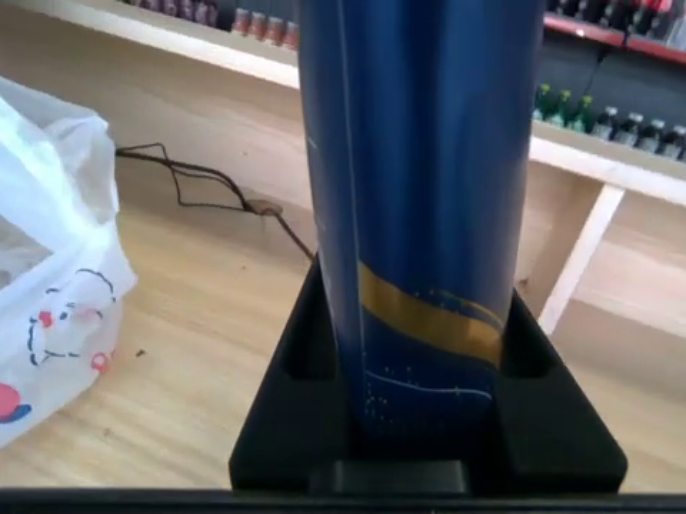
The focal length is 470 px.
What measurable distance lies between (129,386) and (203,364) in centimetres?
4.7

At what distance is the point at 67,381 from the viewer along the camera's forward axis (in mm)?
256

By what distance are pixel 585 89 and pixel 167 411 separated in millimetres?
2039

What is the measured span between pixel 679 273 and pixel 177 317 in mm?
502

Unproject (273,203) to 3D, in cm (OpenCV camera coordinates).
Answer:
(-8.6, -6.6, 58.1)

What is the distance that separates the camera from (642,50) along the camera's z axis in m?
1.535

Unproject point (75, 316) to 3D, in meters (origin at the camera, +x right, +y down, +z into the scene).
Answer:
(-0.150, 0.033, 0.268)

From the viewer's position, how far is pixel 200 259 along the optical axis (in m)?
0.437

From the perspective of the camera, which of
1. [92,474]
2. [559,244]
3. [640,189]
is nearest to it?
[92,474]

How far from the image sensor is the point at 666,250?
0.477 metres

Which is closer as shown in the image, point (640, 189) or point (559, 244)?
point (640, 189)

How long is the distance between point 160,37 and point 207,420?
0.356 meters

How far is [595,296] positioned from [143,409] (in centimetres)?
47.4

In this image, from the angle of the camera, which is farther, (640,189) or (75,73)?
(75,73)

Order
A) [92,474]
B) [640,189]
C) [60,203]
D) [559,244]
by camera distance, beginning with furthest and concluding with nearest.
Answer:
[559,244], [640,189], [60,203], [92,474]

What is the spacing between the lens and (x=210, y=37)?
1.549ft

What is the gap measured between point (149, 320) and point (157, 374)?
0.058 meters

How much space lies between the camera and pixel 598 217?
1.267 feet

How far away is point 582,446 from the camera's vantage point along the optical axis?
0.062 m

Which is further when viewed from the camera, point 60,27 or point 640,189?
point 60,27

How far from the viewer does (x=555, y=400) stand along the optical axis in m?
0.070

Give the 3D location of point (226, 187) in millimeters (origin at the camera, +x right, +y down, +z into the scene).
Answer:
(-142, -84, 576)

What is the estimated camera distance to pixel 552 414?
0.067 meters
